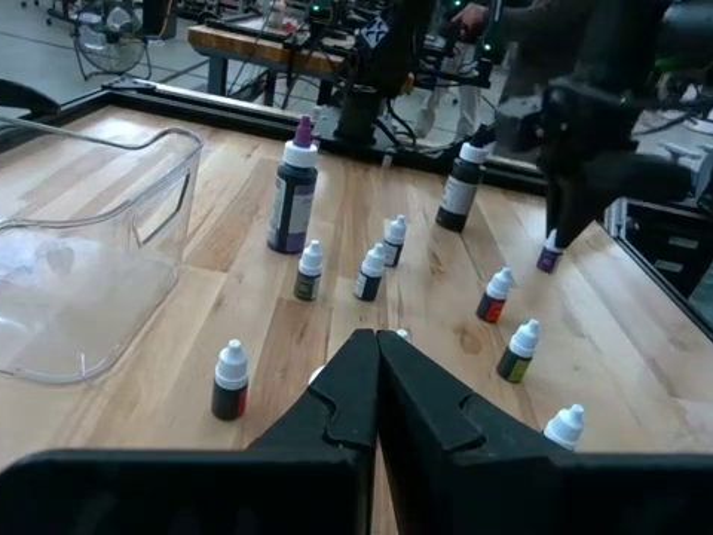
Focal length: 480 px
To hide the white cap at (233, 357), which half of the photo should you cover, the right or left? left
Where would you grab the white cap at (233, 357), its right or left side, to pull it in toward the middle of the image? right
